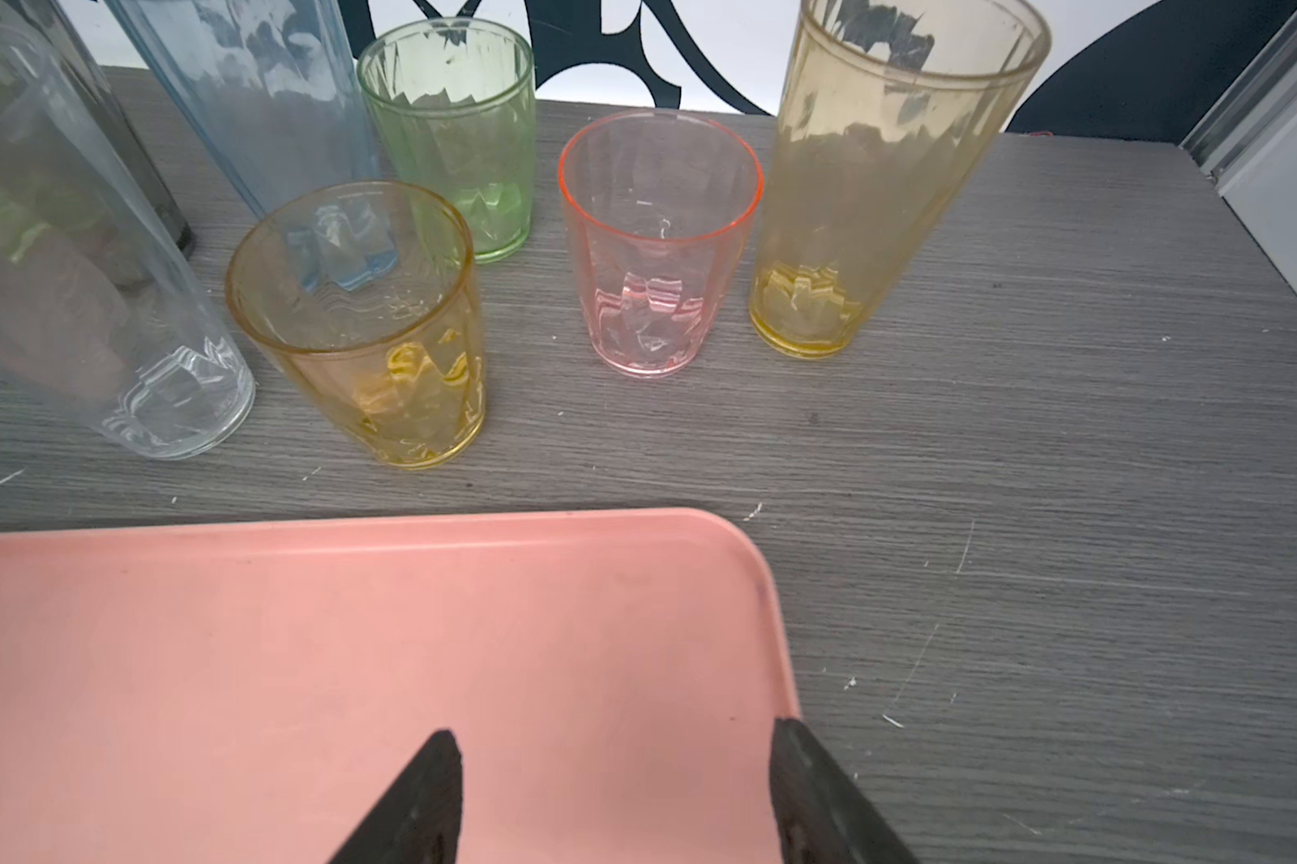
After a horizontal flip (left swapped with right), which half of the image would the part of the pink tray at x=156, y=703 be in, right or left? right
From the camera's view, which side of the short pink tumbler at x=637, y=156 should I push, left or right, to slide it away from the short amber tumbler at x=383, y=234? left
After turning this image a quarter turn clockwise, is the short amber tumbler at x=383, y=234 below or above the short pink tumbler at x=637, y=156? above
